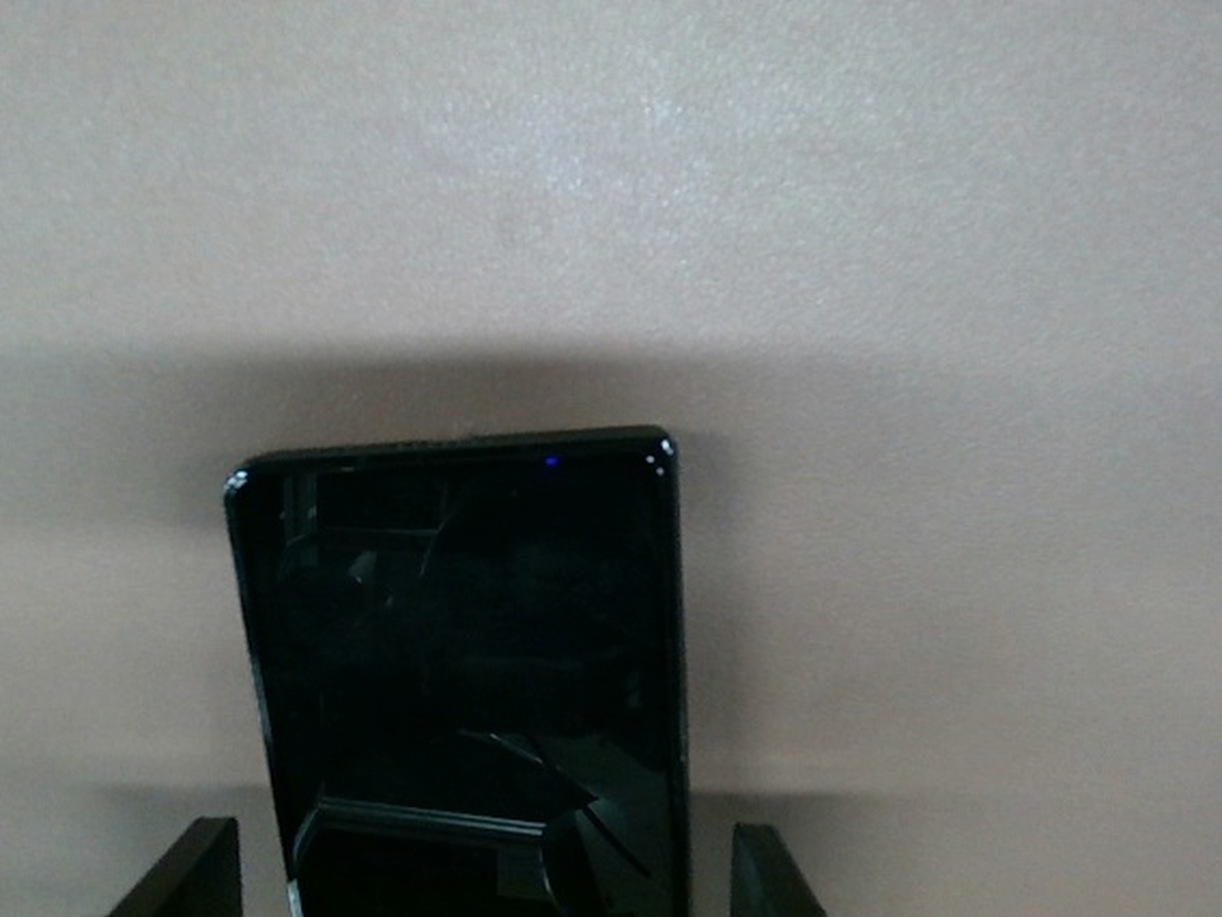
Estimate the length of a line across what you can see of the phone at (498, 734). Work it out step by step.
Actual size ≈ 6.9 cm
Edge pixels: (266, 742), (686, 729)
Apparent size = √((686 - 266)² + (742 - 729)²) = 420 px
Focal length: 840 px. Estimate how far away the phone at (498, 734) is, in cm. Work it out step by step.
Depth = focal length · actual size / apparent size = 840 · 6.9 / 420 = 13.8 cm
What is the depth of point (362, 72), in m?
0.118
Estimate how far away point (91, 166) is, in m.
0.122
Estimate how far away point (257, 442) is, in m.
0.133
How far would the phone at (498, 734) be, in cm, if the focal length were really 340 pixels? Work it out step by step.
Depth = focal length · actual size / apparent size = 340 · 6.9 / 420 = 5.6 cm
